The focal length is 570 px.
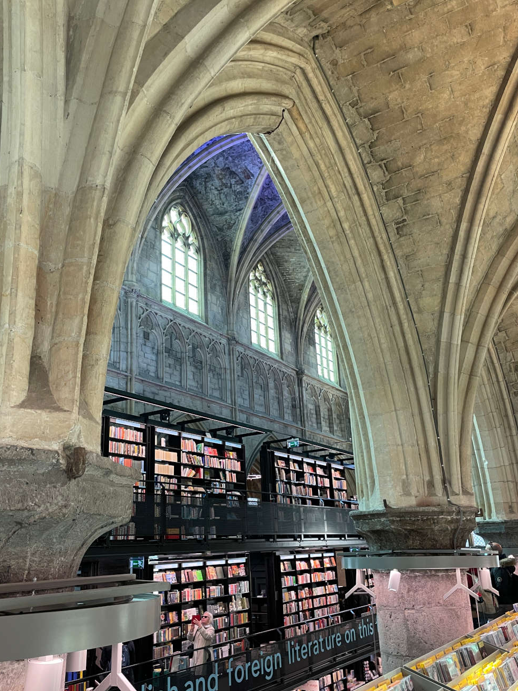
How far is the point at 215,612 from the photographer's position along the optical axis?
9663mm

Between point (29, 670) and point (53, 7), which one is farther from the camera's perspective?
point (53, 7)

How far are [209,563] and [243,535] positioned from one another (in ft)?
2.78

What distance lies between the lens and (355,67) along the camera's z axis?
653 cm

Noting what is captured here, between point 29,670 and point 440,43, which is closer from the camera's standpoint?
point 29,670

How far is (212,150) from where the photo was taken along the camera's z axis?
13.6 m

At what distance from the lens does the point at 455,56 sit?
644cm

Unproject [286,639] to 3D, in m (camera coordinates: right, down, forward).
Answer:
(0.33, 3.55, 6.79)

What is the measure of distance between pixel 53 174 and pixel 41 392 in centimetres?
108

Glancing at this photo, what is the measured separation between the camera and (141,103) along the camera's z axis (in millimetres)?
3245

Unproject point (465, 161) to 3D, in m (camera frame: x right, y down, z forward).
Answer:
(2.44, -2.17, 6.88)

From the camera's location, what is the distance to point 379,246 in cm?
693

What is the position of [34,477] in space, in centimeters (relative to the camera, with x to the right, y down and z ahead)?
(-91, 53, 229)

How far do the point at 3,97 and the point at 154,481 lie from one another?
5.86 meters

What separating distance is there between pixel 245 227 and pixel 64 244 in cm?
1423

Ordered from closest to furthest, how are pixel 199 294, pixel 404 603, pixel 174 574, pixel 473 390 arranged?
pixel 404 603, pixel 473 390, pixel 174 574, pixel 199 294

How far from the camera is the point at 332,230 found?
6.73m

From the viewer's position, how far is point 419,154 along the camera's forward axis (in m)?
6.95

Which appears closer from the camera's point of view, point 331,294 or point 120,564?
point 331,294

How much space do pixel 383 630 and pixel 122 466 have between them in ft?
15.2

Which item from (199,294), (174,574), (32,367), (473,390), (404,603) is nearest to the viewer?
(32,367)

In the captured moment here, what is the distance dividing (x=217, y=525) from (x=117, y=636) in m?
7.23

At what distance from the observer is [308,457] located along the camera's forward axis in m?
14.1
